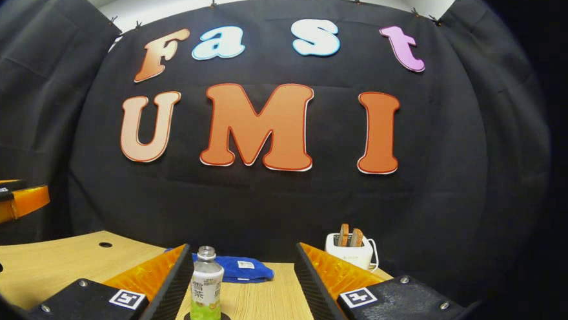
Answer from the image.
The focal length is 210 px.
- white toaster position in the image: [350, 249]
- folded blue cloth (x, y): [233, 268]
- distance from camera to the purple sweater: No purple sweater visible.
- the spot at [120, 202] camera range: 58.9 centimeters.
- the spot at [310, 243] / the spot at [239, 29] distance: 95.3 centimeters.
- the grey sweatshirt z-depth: No grey sweatshirt in this image.
